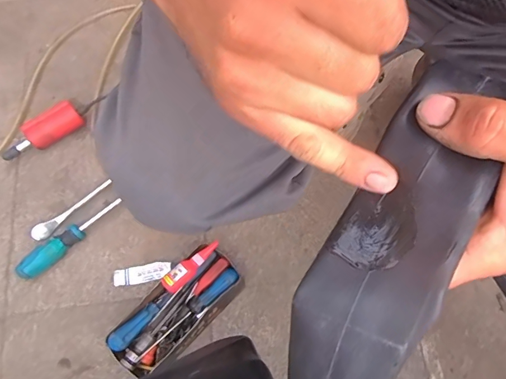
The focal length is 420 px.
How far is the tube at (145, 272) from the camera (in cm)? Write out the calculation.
Endpoints: (112, 280), (171, 268)
Physical span: about 9.1 cm
Span in the image = sqrt((171 - 112)^2 + (280 - 268)^2) = 60 px
Distance from the camera = focal length * physical span / span in the image = 420 * 9.1 / 60 = 63.7 cm
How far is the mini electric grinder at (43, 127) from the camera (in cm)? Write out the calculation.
Endpoints: (2, 155), (78, 110)
Physical span: about 14.5 cm
Span in the image = sqrt((78 - 2)^2 + (155 - 110)^2) = 88 px
Distance from the camera = focal length * physical span / span in the image = 420 * 14.5 / 88 = 69.2 cm
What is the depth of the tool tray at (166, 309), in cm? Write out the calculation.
Endpoints: (228, 258), (123, 367)
Physical span: about 21.5 cm
Span in the image = sqrt((228 - 123)^2 + (367 - 258)^2) = 151 px
Distance from the camera = focal length * physical span / span in the image = 420 * 21.5 / 151 = 59.8 cm
